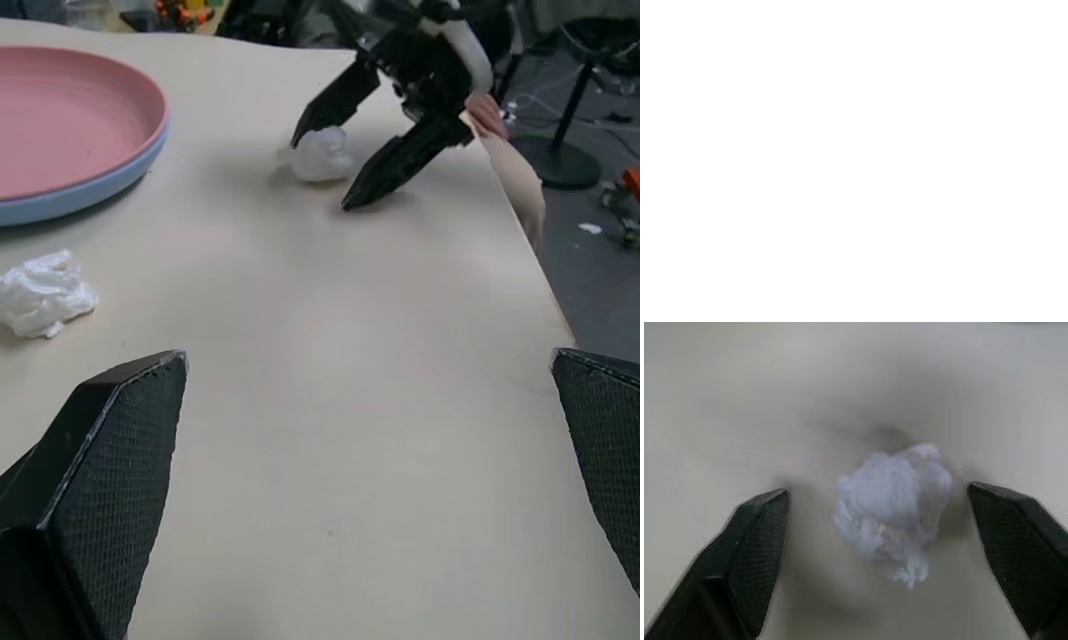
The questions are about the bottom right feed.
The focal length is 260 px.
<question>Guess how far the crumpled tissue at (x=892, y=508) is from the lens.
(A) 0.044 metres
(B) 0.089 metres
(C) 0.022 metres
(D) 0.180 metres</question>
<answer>(B)</answer>
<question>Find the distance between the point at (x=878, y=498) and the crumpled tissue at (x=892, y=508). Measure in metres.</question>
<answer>0.006 metres</answer>
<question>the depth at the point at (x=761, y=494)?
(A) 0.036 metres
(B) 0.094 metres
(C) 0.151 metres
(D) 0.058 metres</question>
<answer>(B)</answer>
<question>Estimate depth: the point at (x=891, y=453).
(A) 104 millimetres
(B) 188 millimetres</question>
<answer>(A)</answer>
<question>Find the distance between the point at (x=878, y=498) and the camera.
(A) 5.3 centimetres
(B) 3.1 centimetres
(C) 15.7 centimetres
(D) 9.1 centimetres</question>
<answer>(D)</answer>
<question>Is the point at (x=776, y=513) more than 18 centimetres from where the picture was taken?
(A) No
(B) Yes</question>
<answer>(A)</answer>
